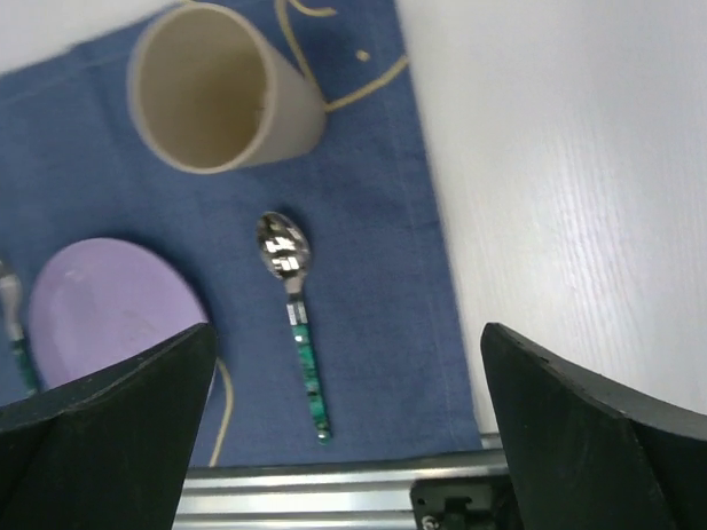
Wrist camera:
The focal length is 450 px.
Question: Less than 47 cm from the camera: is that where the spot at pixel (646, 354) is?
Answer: yes

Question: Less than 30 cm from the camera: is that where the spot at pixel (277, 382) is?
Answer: no

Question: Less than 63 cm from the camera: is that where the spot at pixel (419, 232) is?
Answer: yes

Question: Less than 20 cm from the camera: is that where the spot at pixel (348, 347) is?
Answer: no

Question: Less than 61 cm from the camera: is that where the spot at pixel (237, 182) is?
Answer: yes

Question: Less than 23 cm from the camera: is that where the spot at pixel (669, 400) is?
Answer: no

